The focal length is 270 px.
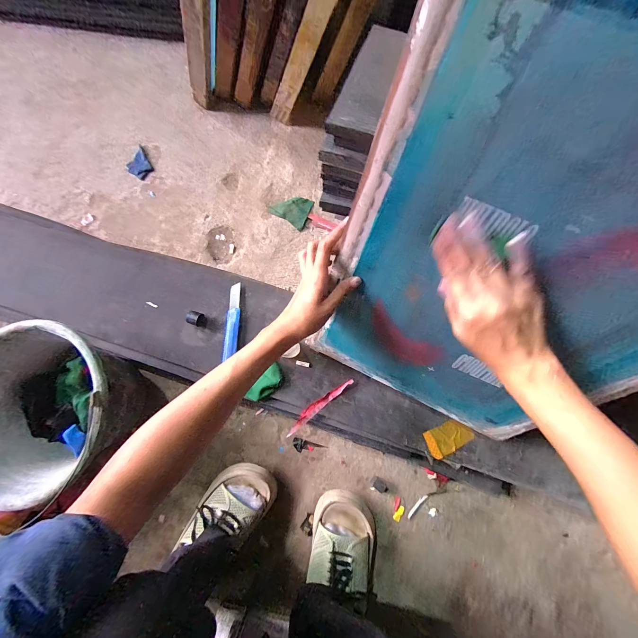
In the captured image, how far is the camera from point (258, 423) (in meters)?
0.523

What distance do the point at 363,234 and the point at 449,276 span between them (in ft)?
0.311

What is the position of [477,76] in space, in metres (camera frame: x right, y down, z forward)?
(0.103, -0.158, 0.179)

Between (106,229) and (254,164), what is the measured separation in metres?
0.357

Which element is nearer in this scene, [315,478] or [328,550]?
[328,550]

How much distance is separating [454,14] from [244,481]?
0.592 m

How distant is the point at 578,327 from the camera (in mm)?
263

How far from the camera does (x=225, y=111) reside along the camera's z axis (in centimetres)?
65.4

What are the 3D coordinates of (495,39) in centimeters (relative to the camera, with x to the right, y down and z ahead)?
(10.6, -16.8, 16.5)

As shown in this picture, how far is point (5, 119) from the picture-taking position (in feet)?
2.070

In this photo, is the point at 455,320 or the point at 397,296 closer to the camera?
the point at 455,320

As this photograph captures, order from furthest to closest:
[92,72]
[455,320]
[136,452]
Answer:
[92,72] > [455,320] > [136,452]

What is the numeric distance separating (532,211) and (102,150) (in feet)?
2.718

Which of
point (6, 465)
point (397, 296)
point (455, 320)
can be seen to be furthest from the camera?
point (6, 465)

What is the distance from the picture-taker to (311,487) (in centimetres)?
49.6

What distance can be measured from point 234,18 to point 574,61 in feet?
1.912

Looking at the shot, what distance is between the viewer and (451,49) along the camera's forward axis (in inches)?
6.85

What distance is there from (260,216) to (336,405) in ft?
1.389

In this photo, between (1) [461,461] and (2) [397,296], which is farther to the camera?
(1) [461,461]

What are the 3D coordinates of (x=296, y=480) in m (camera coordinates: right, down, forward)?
(-0.041, 0.292, 0.498)

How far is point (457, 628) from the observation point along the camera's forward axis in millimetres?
447

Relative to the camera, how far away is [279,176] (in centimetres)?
61.6

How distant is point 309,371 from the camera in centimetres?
47.6
